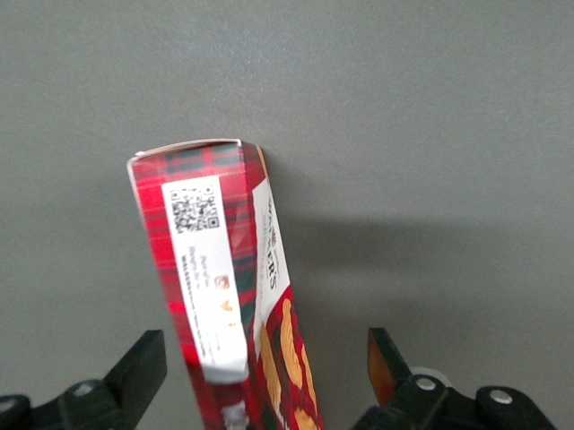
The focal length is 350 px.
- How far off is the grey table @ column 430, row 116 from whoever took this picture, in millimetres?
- The camera is 208 millimetres from the grey table @ column 430, row 116.
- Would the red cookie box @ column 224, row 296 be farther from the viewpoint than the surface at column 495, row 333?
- no
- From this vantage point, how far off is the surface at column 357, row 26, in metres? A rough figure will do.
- I'd estimate 0.20 metres.
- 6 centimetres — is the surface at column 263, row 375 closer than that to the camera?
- no
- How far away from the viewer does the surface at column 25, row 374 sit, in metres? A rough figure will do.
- Maybe 0.24 metres.
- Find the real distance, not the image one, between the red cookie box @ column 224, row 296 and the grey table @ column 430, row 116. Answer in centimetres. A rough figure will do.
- roughly 17 centimetres
